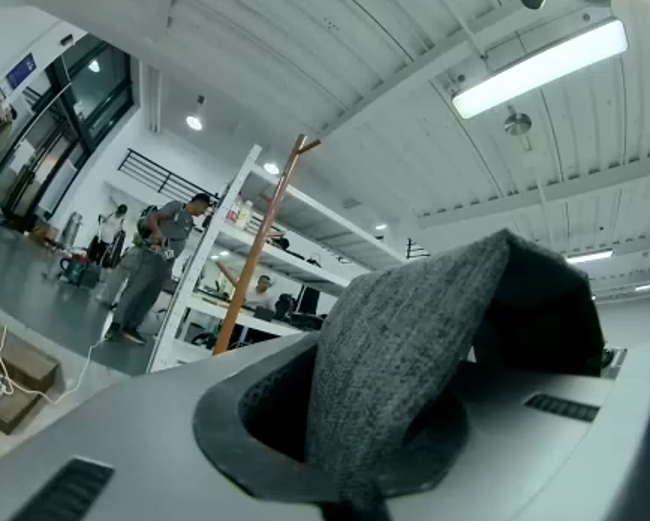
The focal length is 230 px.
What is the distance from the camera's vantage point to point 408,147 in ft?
6.503

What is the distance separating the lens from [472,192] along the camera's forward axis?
2.299 m

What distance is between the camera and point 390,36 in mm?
1036

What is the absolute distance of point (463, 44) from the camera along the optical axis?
0.834 metres

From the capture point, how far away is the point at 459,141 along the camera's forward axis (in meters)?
1.716

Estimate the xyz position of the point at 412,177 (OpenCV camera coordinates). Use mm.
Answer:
(1019, -937, 2389)

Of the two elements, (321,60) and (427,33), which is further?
(321,60)

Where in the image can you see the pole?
(256, 255)

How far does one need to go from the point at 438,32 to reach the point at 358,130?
3.728 ft

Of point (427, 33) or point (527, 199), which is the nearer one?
point (427, 33)

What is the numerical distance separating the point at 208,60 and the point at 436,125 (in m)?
2.092

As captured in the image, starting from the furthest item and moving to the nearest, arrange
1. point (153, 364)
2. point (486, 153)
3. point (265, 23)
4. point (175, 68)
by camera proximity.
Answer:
point (486, 153) > point (175, 68) > point (265, 23) > point (153, 364)

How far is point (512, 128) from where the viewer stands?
1.115 m

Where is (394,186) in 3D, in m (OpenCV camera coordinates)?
(0.877, -0.911, 2.650)

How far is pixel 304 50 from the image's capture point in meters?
1.258

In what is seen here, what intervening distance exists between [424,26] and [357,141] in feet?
4.125

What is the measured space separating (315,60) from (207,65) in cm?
95.2

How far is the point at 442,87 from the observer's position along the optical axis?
1.291 metres
